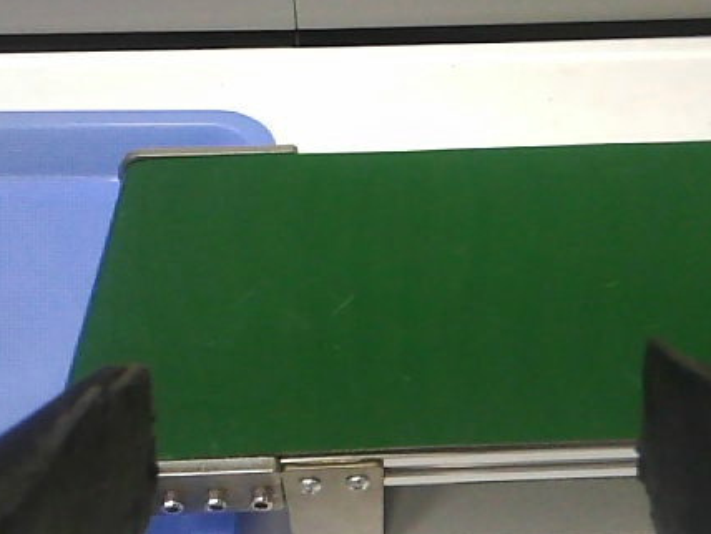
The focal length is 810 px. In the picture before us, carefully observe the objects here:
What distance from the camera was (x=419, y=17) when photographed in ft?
1.738

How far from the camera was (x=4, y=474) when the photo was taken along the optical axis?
0.082 meters

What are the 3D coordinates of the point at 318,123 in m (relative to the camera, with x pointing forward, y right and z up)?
(0.481, -0.022, 0.085)

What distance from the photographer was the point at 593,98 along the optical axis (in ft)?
1.589

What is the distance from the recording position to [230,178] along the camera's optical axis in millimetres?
356

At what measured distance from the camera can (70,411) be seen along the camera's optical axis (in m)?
0.094

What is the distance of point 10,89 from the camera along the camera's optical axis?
51.0cm

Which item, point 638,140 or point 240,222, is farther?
point 638,140

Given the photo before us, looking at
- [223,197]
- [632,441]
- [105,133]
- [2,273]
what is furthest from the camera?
[105,133]

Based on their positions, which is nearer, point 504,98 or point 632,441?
point 632,441

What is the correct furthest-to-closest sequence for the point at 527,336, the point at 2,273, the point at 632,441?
1. the point at 2,273
2. the point at 527,336
3. the point at 632,441

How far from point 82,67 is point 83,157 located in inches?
4.21

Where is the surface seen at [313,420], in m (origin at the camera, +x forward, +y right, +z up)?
(0.277, -0.014, -0.051)

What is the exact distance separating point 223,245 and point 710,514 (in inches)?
10.09

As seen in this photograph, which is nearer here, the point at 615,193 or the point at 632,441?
the point at 632,441

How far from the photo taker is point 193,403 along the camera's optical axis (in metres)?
0.284

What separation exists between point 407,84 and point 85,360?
0.924 feet

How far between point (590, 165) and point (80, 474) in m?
0.300

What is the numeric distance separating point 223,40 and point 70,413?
1.583 feet

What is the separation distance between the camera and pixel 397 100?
1.613 ft

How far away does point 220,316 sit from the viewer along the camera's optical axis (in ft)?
1.012

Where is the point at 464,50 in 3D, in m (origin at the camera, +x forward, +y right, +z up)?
(0.522, 0.071, 0.141)

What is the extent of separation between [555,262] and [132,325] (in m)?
0.163
